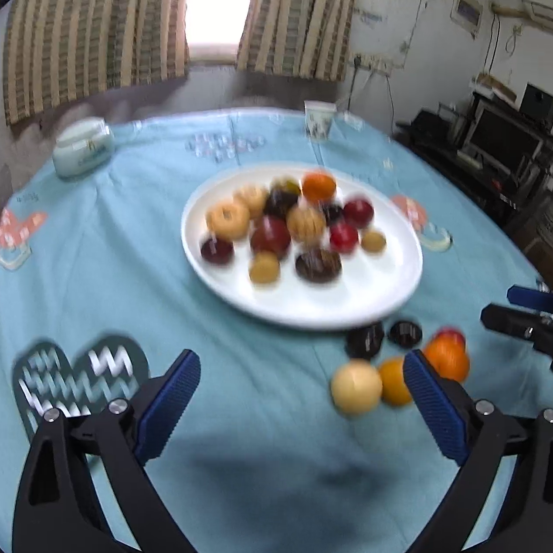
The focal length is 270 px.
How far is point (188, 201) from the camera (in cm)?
32.1
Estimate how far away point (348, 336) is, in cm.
21.2
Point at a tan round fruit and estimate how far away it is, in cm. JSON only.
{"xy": [265, 268], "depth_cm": 22.7}
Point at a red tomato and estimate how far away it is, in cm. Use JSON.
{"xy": [343, 235], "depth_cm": 27.0}
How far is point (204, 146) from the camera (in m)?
0.454
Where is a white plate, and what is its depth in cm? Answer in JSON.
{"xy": [374, 286], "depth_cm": 26.1}
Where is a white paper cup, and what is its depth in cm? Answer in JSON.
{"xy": [318, 113], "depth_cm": 49.4}
